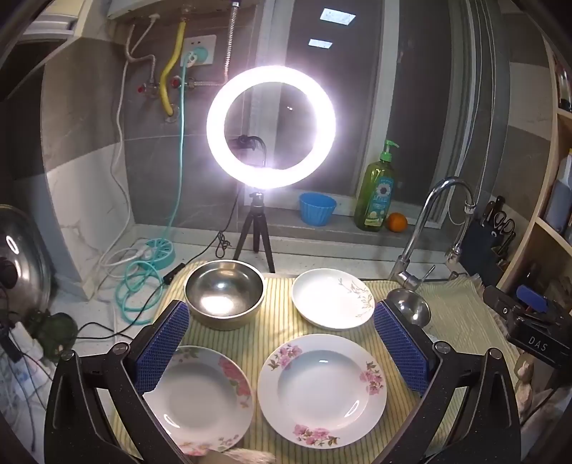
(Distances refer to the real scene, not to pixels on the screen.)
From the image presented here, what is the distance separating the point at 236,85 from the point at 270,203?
0.421 metres

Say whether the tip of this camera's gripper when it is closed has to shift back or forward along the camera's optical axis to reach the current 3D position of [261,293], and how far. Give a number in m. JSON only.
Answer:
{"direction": "forward", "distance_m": 0.250}

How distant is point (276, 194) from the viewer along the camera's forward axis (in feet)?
2.313

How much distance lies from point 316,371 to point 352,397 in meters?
0.080

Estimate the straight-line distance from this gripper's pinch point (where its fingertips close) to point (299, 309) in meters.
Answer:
0.288

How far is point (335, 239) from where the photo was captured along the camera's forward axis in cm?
64.8

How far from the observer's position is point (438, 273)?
63.2 cm

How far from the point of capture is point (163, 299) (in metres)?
0.394

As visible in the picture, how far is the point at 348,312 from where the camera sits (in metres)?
0.434

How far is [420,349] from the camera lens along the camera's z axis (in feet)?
0.204

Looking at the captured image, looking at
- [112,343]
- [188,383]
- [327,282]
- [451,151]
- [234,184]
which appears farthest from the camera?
[451,151]

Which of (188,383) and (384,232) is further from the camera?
(384,232)

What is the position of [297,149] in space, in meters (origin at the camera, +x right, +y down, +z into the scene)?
(0.045, -0.269, 0.647)

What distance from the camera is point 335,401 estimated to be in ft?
0.870

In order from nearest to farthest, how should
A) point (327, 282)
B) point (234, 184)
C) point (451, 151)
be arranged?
point (327, 282)
point (234, 184)
point (451, 151)

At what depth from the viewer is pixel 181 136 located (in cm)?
37.8

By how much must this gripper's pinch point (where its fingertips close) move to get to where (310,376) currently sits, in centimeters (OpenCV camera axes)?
(4.5, 19.5, 17.4)

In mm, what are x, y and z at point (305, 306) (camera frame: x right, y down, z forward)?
(47, 147, 441)

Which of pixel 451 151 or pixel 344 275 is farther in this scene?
pixel 451 151

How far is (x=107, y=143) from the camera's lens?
1.321 ft

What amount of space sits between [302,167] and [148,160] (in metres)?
0.433

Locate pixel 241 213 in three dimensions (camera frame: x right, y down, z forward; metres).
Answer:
(-0.119, -0.065, 0.632)

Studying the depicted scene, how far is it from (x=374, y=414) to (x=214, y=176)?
2.042 feet

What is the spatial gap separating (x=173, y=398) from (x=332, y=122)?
1.894 ft

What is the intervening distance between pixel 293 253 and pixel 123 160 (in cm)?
59.4

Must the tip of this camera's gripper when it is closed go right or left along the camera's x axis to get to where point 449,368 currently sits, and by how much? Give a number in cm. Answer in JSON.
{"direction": "right", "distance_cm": 5.7}

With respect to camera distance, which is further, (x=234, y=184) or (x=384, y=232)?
(x=384, y=232)
